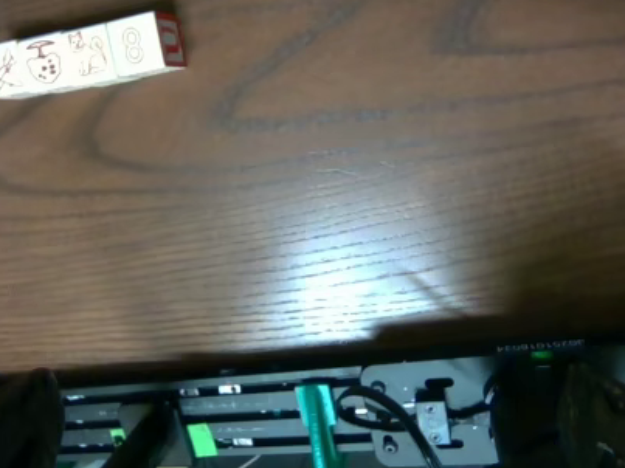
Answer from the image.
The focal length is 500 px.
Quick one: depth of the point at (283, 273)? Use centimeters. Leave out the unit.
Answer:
31.8
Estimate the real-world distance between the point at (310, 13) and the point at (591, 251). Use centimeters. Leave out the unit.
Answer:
20.3
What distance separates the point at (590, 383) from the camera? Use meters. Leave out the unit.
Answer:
0.088
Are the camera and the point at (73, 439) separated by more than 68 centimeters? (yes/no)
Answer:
No.
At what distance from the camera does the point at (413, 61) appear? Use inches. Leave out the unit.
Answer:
10.7
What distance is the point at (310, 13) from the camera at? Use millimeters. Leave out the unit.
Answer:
276
